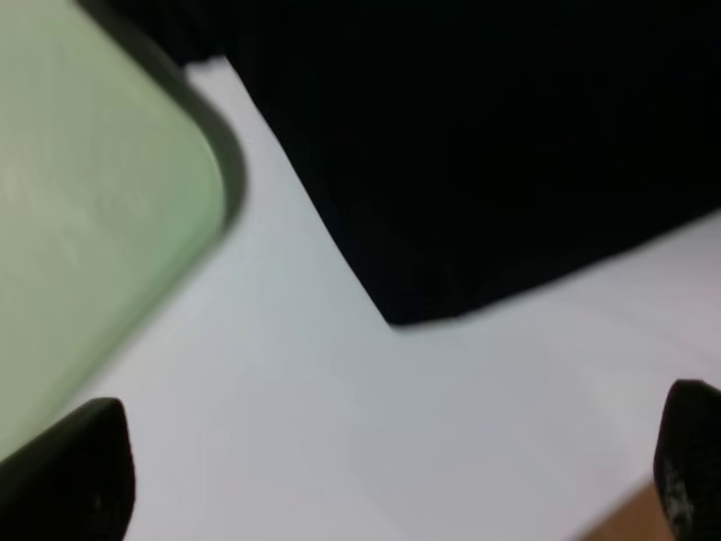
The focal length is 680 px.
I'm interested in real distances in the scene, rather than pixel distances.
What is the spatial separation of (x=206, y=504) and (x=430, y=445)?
0.100 meters

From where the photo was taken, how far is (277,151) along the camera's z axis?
0.251 metres

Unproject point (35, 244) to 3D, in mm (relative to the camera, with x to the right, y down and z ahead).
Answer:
(-123, -9, 263)

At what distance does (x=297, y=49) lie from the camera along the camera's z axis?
23.8 cm

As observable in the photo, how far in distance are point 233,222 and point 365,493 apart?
0.415 feet

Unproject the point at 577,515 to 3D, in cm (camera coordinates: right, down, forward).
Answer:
(9.2, 10.5, 29.2)

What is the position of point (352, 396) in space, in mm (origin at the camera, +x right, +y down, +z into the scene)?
(-3, 52, 277)

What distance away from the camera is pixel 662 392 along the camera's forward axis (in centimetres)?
27.2

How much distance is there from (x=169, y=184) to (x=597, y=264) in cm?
16.3

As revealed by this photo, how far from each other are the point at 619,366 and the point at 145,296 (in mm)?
186

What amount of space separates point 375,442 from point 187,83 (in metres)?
0.158

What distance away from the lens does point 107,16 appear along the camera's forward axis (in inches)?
9.65

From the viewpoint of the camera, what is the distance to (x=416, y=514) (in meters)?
0.292

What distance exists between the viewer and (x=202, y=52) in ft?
0.793

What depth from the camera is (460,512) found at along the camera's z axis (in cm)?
29.1

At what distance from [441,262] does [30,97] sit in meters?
0.161

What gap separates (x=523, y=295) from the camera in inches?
10.46

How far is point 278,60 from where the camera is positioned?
0.785ft
